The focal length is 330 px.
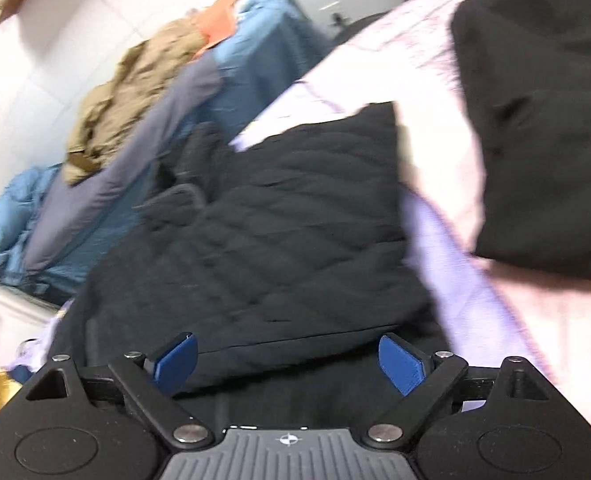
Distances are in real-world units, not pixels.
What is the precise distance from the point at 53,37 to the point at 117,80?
69.4cm

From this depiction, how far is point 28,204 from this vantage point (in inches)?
49.80

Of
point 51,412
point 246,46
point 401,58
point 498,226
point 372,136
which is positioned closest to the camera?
point 51,412

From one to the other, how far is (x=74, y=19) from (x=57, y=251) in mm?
985

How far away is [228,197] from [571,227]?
282 millimetres

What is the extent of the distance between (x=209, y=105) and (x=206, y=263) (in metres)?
0.546

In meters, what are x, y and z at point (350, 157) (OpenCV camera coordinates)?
(0.044, -0.066, 0.256)

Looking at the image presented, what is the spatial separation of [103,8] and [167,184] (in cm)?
114.0

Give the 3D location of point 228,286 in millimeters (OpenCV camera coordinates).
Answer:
(-56, 38, 271)

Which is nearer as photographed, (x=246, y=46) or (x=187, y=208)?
(x=187, y=208)

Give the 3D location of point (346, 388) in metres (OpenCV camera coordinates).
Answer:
(0.034, 0.098, 0.200)

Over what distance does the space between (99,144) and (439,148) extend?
95.4cm

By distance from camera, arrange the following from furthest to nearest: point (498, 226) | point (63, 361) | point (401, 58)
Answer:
point (401, 58)
point (498, 226)
point (63, 361)

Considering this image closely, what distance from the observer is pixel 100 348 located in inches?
13.98

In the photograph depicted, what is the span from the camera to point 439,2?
36.4 centimetres

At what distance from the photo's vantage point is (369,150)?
9.89 inches

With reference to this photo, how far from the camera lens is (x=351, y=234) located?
0.230m

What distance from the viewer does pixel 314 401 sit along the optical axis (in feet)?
0.677

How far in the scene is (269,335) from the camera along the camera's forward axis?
9.25 inches

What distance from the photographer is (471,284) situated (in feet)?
0.661

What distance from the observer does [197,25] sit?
0.683 metres

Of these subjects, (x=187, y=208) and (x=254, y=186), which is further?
(x=187, y=208)

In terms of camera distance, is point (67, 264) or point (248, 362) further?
point (67, 264)
